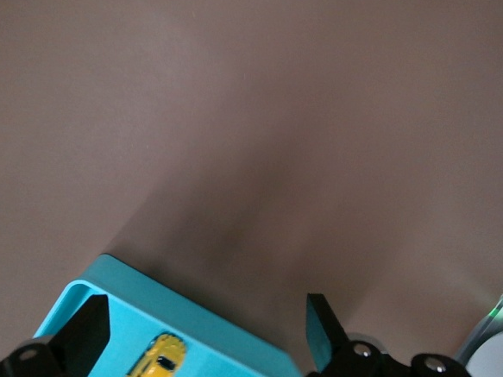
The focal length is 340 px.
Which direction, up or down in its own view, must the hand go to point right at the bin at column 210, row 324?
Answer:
Nudge it down.
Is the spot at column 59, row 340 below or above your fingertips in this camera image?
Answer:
The spot at column 59, row 340 appears below the fingertips in the camera image.
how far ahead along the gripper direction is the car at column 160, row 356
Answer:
24.2 cm ahead.
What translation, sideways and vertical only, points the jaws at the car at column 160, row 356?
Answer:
Slide 7.9 cm to the left and 19.3 cm down.
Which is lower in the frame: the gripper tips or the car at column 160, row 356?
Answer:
The car at column 160, row 356 is lower in the frame.
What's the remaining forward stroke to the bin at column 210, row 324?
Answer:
22.5 cm or so.
